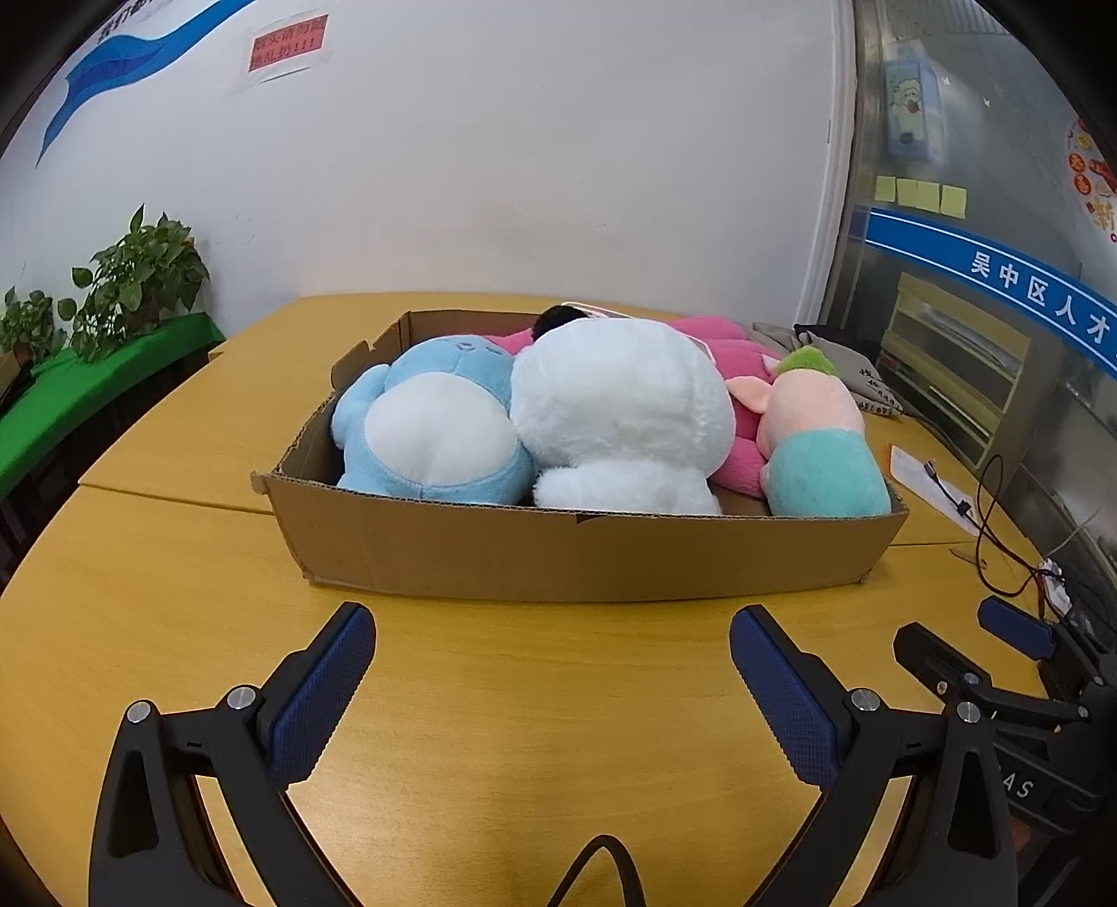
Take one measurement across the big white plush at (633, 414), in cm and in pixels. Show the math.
Real span ~ 14.7 cm
Opposite edges: (510, 410), (734, 419)
Span in pixels = sqrt((734 - 510)**2 + (419 - 410)**2) = 224 px
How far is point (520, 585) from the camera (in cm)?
24.6
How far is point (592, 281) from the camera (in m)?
0.935
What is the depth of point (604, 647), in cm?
24.1
